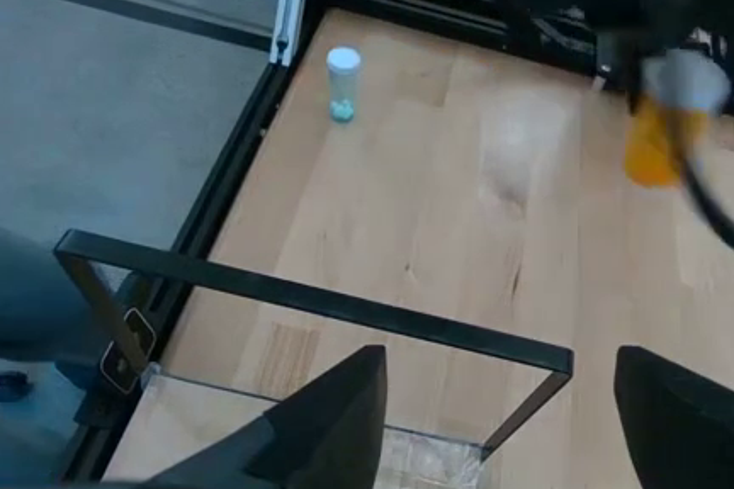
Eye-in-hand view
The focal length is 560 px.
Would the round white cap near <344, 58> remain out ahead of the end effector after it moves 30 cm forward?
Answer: yes
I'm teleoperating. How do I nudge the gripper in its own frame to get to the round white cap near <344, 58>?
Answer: left by 3.8 in; up by 2.7 in; forward by 15.6 in
